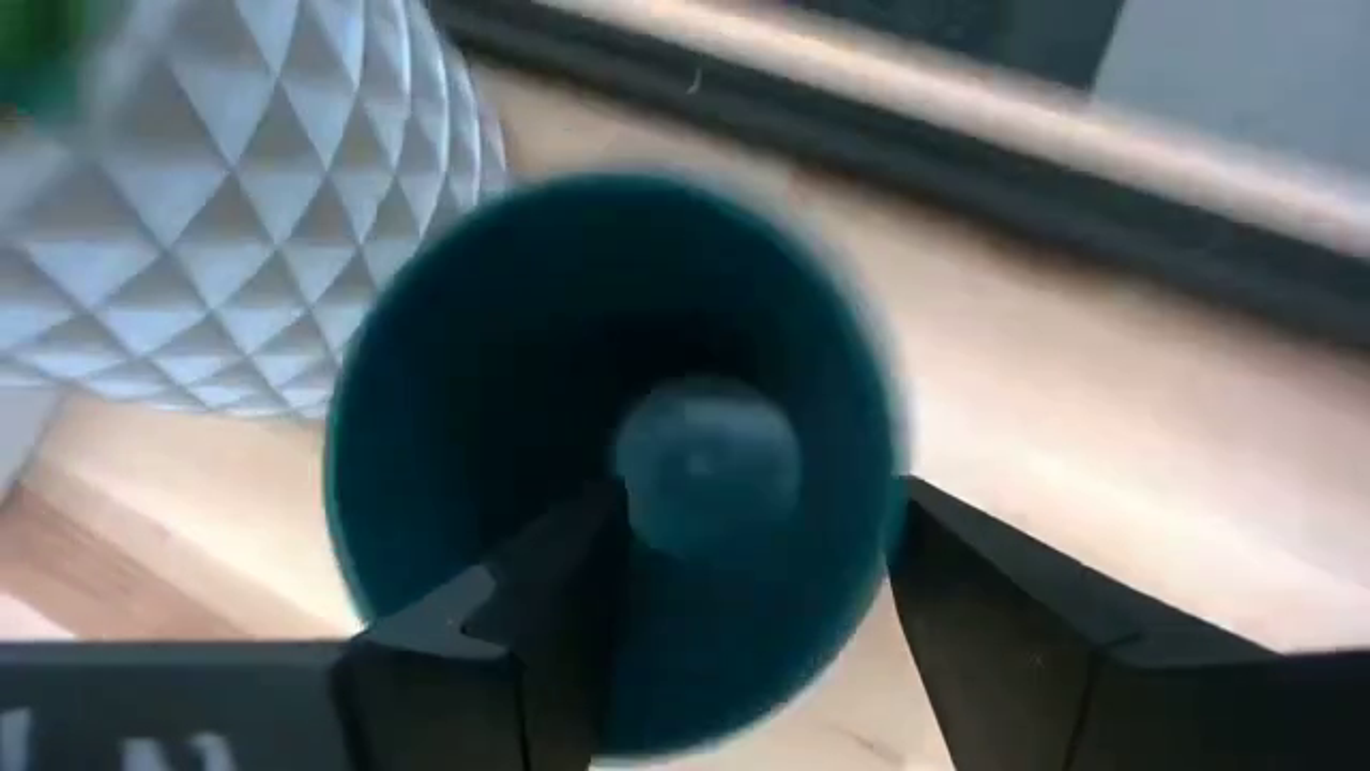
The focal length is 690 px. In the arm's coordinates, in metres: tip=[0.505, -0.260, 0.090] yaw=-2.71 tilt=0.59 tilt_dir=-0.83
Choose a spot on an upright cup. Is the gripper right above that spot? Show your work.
Upright cup: at (611, 440)
Going straight down, the gripper lands at: (778, 513)
Error right in the picture ≈ -0.038 m
Error up in the picture ≈ 0.018 m
Picture right, in the arm's axes = (cos(yaw), sin(yaw)) = (cos(-2.71), sin(-2.71)) = (-0.908, -0.418)
Picture up, in the arm's axes = (-sin(yaw), cos(yaw)) = (0.418, -0.908)
Move = error right × picture right + error up × picture up = -0.038 × (-0.908, -0.418) + 0.018 × (0.418, -0.908) = (0.042, 0.000) m
Target = tip + move = (0.505, -0.260) + (0.042, 0.000) = (0.547, -0.260) m
Length of the move = √(0.042² + 0.000²) = 0.042 m
Lined up (within 0.02 m)? 0.042 ≥ 0.02, so no
